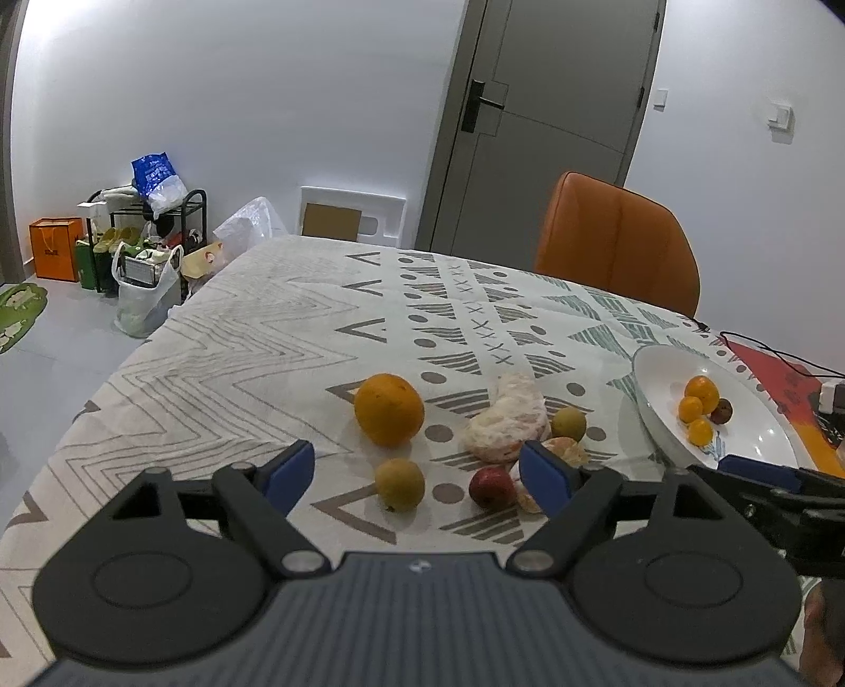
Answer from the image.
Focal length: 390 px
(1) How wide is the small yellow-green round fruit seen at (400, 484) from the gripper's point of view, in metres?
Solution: 0.026
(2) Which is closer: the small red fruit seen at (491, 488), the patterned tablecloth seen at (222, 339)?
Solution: small red fruit
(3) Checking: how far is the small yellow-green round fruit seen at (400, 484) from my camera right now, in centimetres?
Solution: 19.0
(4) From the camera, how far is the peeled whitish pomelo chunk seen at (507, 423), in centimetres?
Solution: 24.5
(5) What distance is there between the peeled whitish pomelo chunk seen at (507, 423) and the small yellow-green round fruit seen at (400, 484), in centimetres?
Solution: 8.8
